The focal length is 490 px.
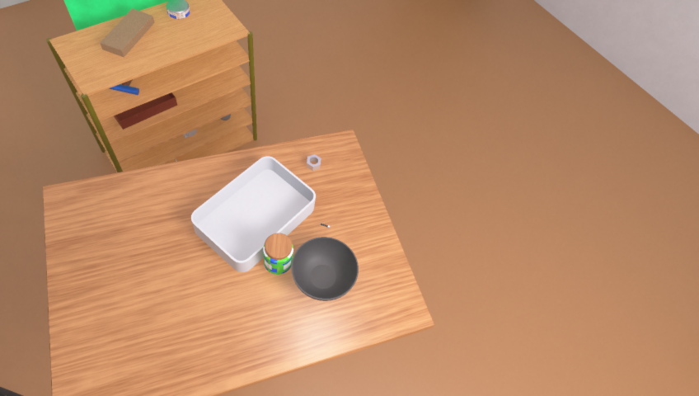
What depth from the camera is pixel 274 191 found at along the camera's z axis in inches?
52.71

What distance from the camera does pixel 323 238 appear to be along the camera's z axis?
1219mm

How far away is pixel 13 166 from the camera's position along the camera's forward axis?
224.5cm

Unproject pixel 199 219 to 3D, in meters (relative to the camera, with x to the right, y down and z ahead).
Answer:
(-0.383, 0.056, 1.258)

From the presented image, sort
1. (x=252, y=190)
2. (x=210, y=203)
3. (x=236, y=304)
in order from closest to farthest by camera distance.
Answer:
(x=236, y=304) → (x=210, y=203) → (x=252, y=190)

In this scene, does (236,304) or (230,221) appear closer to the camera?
(236,304)

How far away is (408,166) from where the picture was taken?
2545 millimetres

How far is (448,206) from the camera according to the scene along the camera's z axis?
244.9cm

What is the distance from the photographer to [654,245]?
8.190 ft

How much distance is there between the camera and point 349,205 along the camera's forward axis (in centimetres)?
135.2

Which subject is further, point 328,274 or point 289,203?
point 289,203

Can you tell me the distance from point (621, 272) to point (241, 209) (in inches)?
77.61

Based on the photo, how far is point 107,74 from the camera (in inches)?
67.99

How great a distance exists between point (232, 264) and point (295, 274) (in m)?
0.154

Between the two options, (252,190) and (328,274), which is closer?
(328,274)

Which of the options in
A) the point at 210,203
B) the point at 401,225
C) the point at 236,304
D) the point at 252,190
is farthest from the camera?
the point at 401,225

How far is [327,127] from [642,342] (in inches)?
71.16

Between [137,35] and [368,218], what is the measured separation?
3.788 ft

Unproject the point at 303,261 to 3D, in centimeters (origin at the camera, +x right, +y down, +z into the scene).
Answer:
(-11.4, 16.0, 122.8)

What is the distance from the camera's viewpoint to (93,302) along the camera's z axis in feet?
3.703

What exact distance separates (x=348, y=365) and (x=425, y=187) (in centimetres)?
96.9

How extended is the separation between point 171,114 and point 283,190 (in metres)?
0.915

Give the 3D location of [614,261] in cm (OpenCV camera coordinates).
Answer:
(130.3, 31.0, 241.7)
